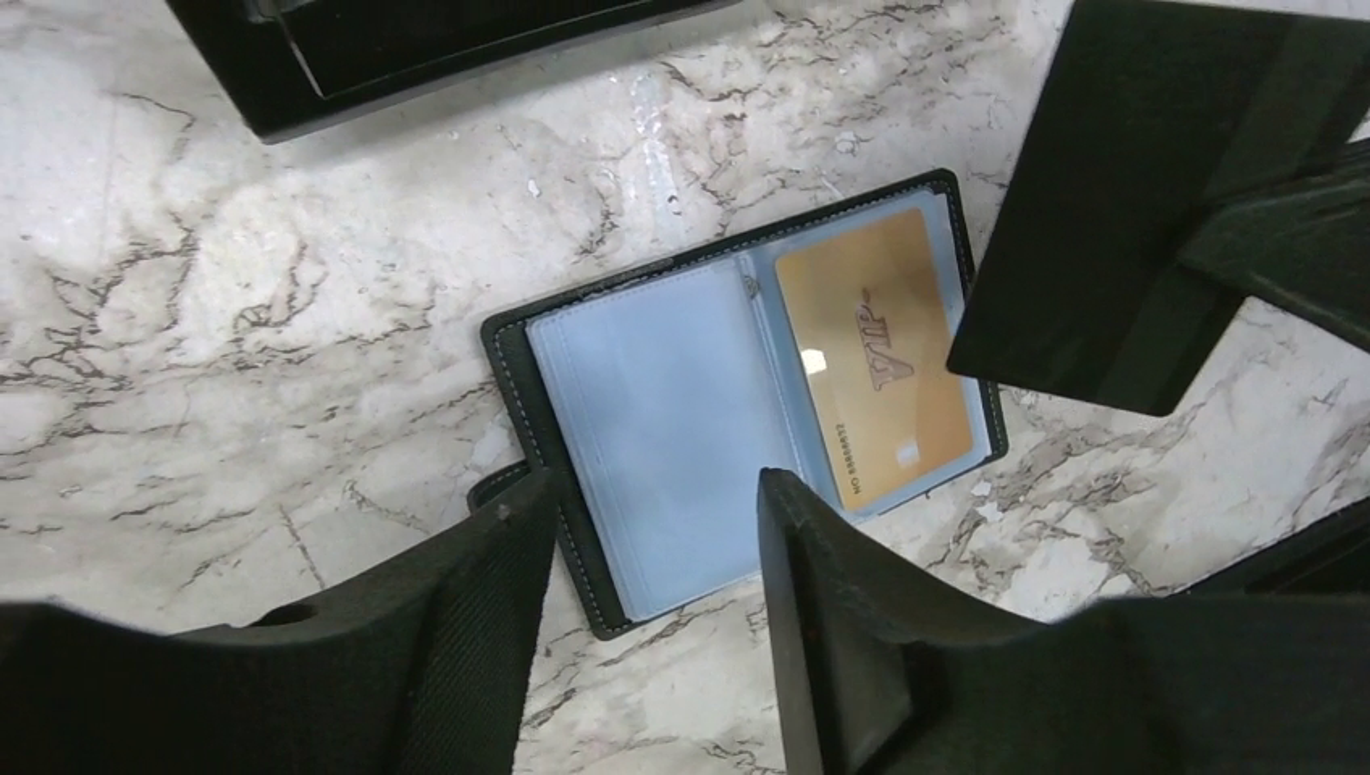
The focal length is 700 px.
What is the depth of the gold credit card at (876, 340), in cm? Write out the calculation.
Physical size ~ 8.4 cm
Endpoints: (846, 233), (916, 479)
Size in pixels = sqrt((916 - 846)**2 + (479 - 233)**2) = 256 px
Depth = focal length * physical size / size in pixels = 700 * 8.4 / 256 = 23.0 cm
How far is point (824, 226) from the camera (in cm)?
21.2
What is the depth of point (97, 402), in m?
0.164
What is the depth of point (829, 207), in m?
0.218
